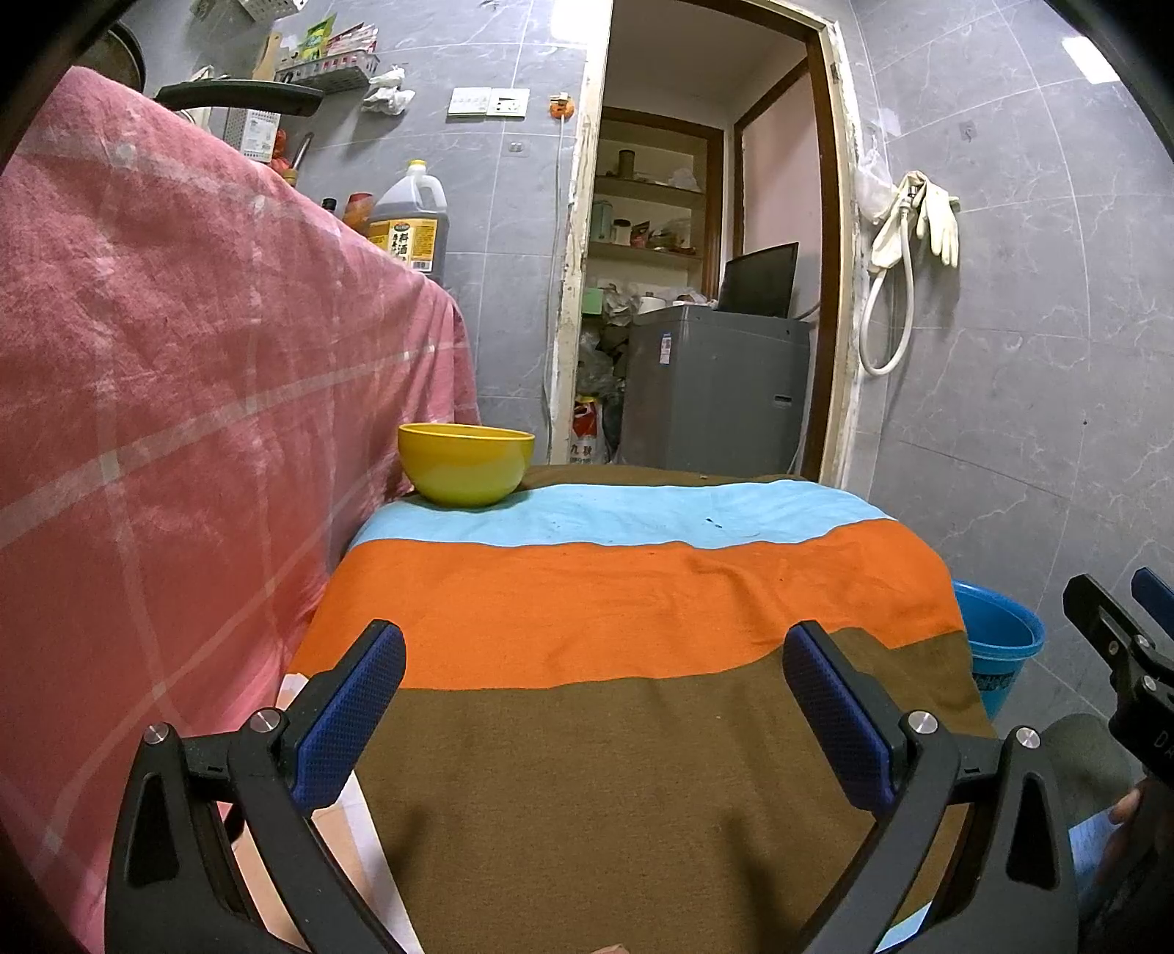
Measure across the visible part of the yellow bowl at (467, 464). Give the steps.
Real span ≈ 12.0 cm
Edges: (401, 463), (528, 467)
Span in pixels = √((528 - 401)² + (467 - 463)²) = 127 px
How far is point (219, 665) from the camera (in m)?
0.147
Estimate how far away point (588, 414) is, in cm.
183.3
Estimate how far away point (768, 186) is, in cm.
150.6
